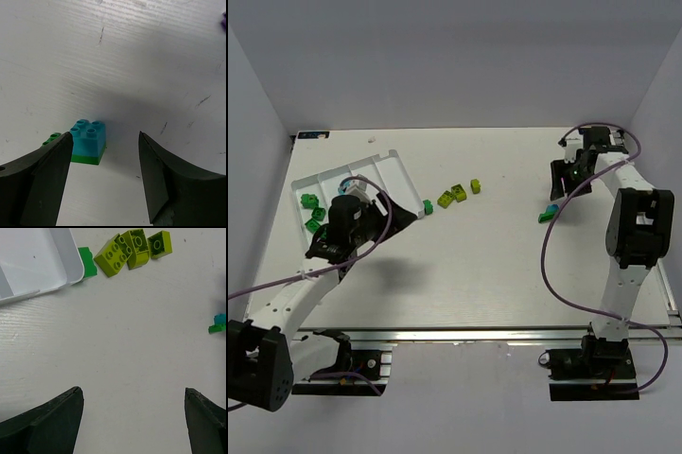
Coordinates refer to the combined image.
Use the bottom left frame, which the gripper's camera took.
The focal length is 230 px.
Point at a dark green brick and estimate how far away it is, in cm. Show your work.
Pixel: (86, 261)
Endpoints: (85, 247), (90, 277)
Size in the image = √((90 − 85)² + (277 − 247)²) = 30 px
Physical size ≈ 3.4 cm
Distance from the camera = focal length × physical size / size in the image = 230 × 3.4 / 30 = 26.1 cm
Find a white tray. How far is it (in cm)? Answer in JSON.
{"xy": [69, 260], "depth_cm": 25.5}
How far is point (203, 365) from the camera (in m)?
0.495
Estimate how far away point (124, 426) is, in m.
0.341
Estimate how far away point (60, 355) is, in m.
0.270
